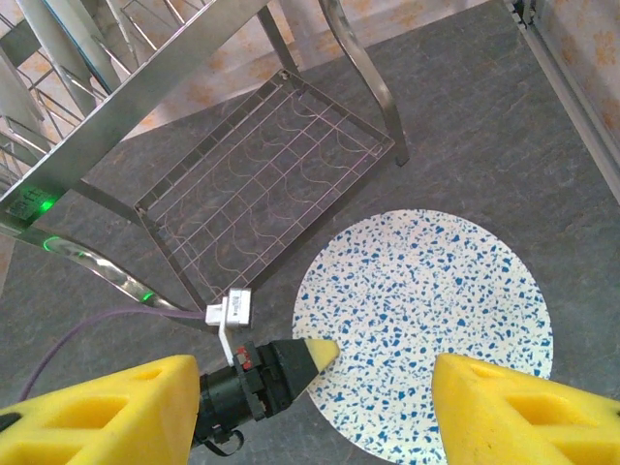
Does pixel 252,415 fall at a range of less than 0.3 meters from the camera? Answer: no
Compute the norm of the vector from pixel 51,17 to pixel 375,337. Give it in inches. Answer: roughly 16.4 inches
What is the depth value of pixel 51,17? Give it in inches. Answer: roughly 10.4 inches
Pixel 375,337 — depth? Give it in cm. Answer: roughly 44.1 centimeters
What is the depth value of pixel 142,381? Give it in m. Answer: roughly 0.076 meters
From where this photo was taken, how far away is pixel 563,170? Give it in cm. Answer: roughly 50.7 centimeters
